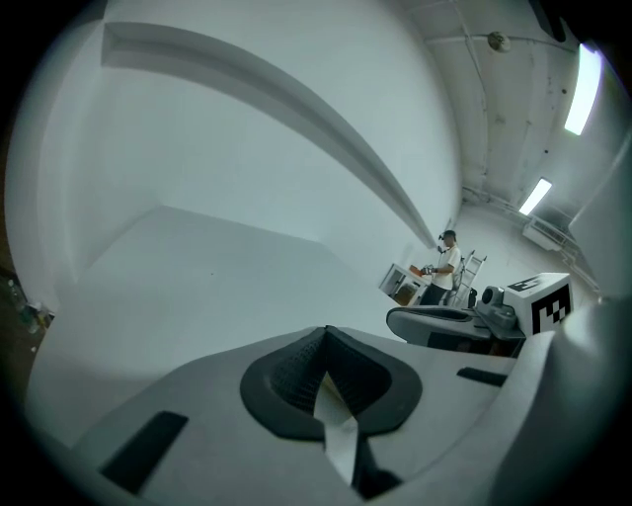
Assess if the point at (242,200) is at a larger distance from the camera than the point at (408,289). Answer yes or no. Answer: no
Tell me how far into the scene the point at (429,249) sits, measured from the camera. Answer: roughly 3.081 metres
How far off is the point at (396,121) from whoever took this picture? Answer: roughly 0.836 metres
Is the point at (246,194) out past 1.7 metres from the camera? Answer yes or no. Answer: no
